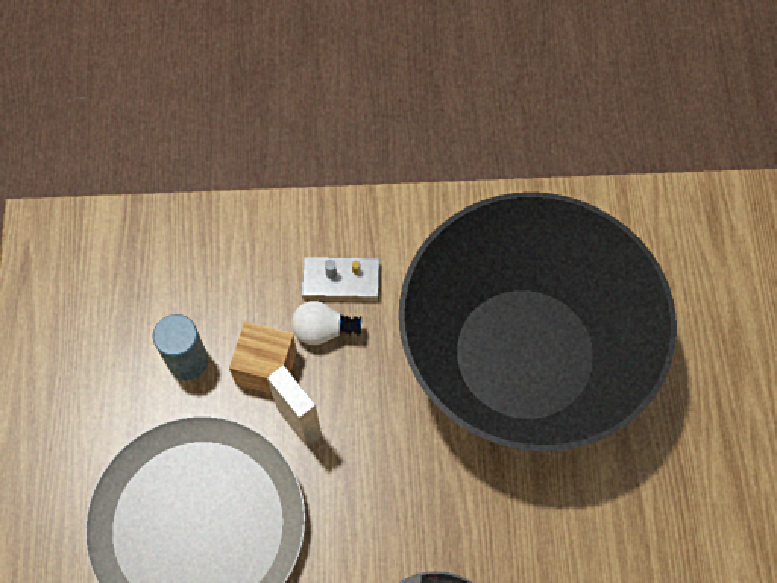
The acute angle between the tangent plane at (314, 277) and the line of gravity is 90 degrees.
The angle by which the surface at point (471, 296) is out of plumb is 34 degrees.
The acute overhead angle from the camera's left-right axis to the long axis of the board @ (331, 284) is 1 degree.
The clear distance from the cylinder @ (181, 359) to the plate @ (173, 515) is 3.6cm.
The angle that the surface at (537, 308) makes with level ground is 0 degrees.
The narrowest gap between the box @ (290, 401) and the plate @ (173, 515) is 1.9cm.
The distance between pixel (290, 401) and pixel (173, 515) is 13.9cm.
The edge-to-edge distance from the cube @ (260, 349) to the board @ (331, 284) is 4.4cm.
